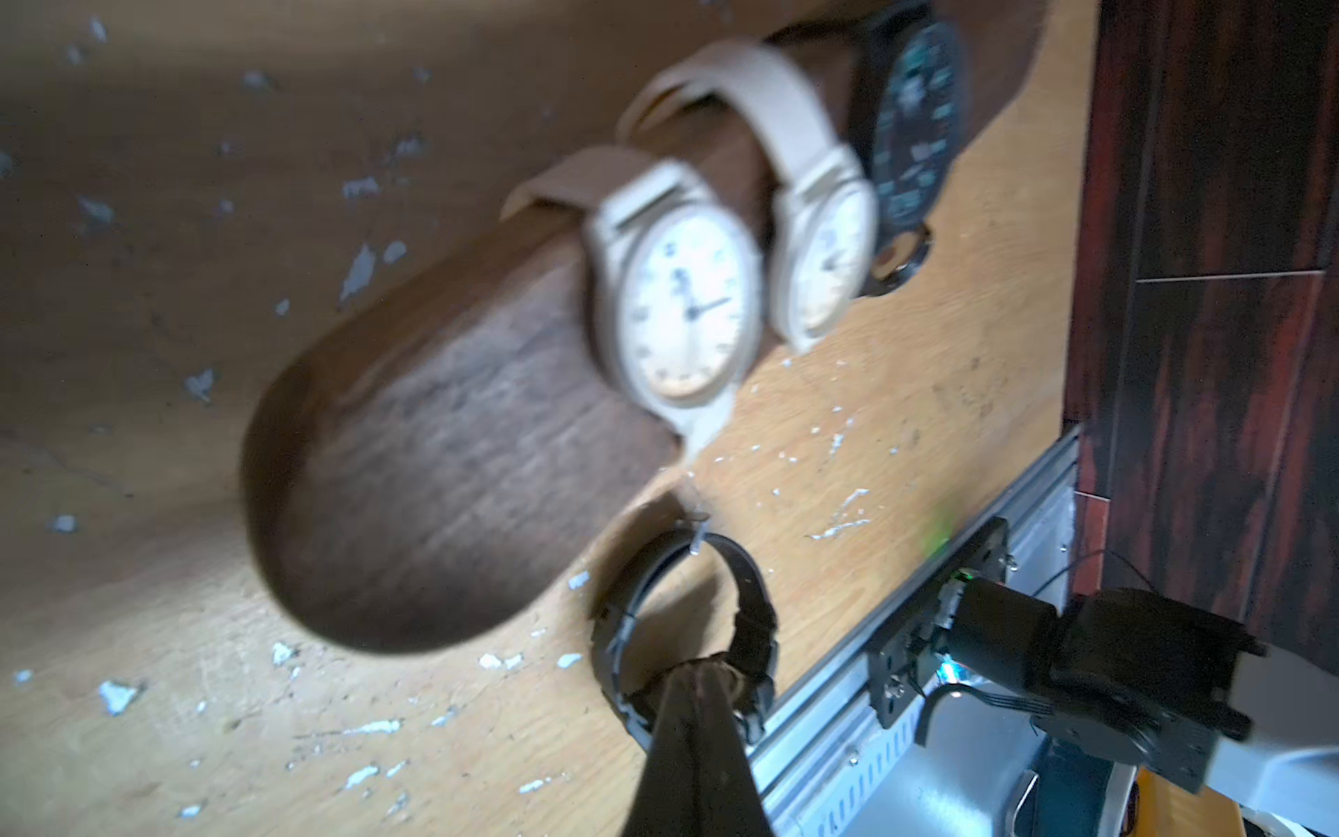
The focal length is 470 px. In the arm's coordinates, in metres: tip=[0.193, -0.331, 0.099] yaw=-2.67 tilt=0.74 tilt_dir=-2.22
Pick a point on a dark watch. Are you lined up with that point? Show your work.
Dark watch: at (912, 131)
Spot straight below the gripper: (526, 544)
Error right in the picture ~ 0.056 m
Error up in the picture ~ 0.107 m
Picture right, in the arm's axes = (cos(yaw), sin(yaw)) = (cos(-2.67), sin(-2.67)) = (-0.891, -0.454)
Picture up, in the arm's axes = (-sin(yaw), cos(yaw)) = (0.454, -0.891)
Move = error right * picture right + error up * picture up = 0.056 * (-0.891, -0.454) + 0.107 * (0.454, -0.891) = (-0.001, -0.121) m
Target = tip + move = (0.193, -0.331) + (-0.001, -0.121) = (0.192, -0.452) m
Length of the move = sqrt((-0.001)**2 + (-0.121)**2) = 0.121 m
Lined up (within 0.02 m)? 0.121 >= 0.02, so no
